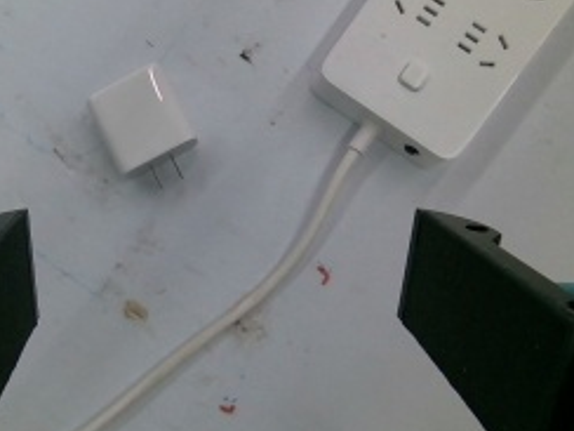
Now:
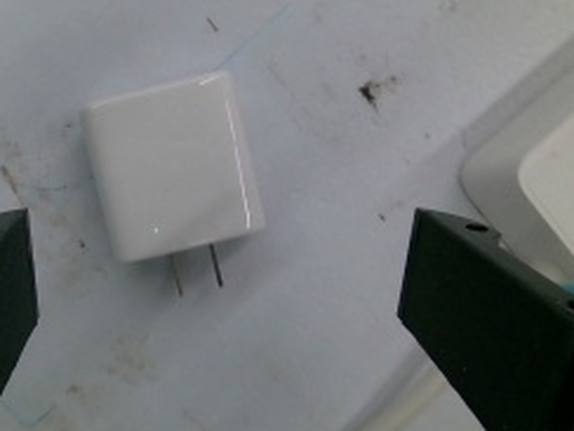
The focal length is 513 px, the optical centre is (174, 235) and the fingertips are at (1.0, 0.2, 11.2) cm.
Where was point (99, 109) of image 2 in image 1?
[95, 99]
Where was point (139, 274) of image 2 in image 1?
[139, 187]
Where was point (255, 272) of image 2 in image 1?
[205, 172]
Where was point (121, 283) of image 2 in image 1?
[131, 197]
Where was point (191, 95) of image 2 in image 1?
[140, 78]
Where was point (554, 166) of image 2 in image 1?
[340, 63]
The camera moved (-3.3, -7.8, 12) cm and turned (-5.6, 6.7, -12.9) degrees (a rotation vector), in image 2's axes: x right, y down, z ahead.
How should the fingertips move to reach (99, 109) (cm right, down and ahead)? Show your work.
Same point in image 1: (95, 99)
Lens distortion: small
With the camera's turn undone = (95, 99) rotated by (5.6, -6.7, 12.9) degrees = (69, 18)
Shift in y = 18 - 109 = -91 px
Pixels from centre = 18 - 235 = -217 px
Depth = (focal length * move down - pixels from centre * move ahead) / shift = (513 * (-7.8) - (-217) * 12) / (-91) = (-4001.4 - (-2604)) / (-91) = -1397.4 / (-91) = 15.4 cm
Right of the camera = (x - centre x) * depth / focal length = (99 - 174) * 15.4 / 513 = -2.3 cm
Down from the camera = (y - centre y) * depth / focal length = (109 - 235) * 15.4 / 513 = -3.8 cm
Offset = (right, down, depth) - fingertips = (-2.3, -3.8, 15.4) - (1.0, 0.2, 11.2) = (-3.3, -4.0, 4.2) cm
Between the fingers? no
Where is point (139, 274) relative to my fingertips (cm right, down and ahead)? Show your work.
Same point in image 1: (139, 187)
Lens distortion: small
With the camera's turn undone = (139, 187) rotated by (5.6, -6.7, 12.9) degrees = (95, 121)
Shift in y = 121 - 274 = -153 px
Pixels from centre = 121 - 235 = -114 px
Depth = (focal length * move down - pixels from centre * move ahead) / shift = (513 * (-7.8) - (-114) * 12) / (-153) = (-4001.4 - (-1368)) / (-153) = -2633.4 / (-153) = 17.2 cm
Right of the camera = (x - centre x) * depth / focal length = (139 - 174) * 17.2 / 513 = -1.2 cm
Down from the camera = (y - centre y) * depth / focal length = (274 - 235) * 17.2 / 513 = 1.3 cm
Offset = (right, down, depth) - fingertips = (-1.2, 1.3, 17.2) - (1.0, 0.2, 11.2) = (-2.2, 1.1, 6.0) cm
Between the fingers? no
